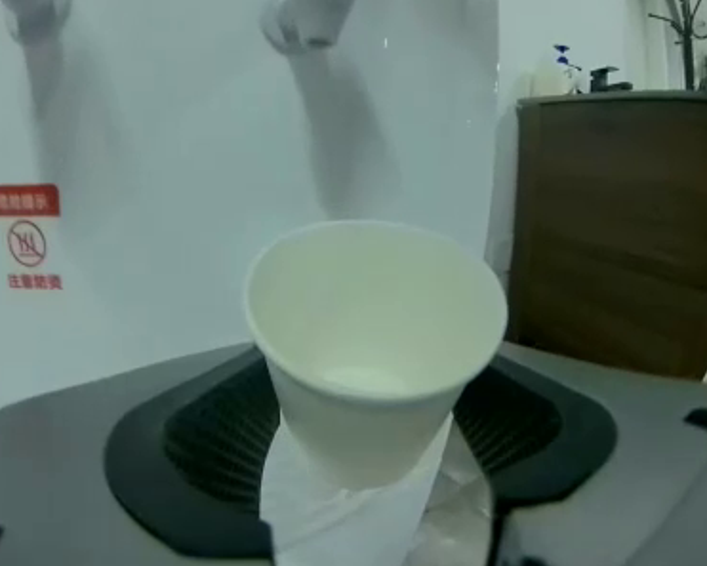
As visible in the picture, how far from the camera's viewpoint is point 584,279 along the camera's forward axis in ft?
1.648

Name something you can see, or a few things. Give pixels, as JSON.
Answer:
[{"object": "white paper cup", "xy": [372, 332]}]

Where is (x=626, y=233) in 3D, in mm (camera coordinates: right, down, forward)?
(500, -62, 401)

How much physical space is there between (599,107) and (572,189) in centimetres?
17.1

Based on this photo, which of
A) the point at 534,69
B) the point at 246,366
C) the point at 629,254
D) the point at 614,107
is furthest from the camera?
the point at 534,69

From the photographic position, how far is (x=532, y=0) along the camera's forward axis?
0.384 meters

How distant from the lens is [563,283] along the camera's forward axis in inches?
21.56

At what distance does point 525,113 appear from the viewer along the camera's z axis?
0.496 metres

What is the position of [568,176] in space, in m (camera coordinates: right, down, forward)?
(0.438, -0.196, 0.465)

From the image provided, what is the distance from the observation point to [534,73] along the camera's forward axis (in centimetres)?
46.9

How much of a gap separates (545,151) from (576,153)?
70mm

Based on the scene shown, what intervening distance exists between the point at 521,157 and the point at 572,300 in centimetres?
33.9

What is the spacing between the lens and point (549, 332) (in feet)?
1.996

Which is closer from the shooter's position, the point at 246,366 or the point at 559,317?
the point at 246,366

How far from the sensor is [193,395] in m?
0.060

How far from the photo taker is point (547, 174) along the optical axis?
1.657ft

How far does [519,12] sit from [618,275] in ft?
1.961

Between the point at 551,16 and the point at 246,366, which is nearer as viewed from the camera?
the point at 246,366
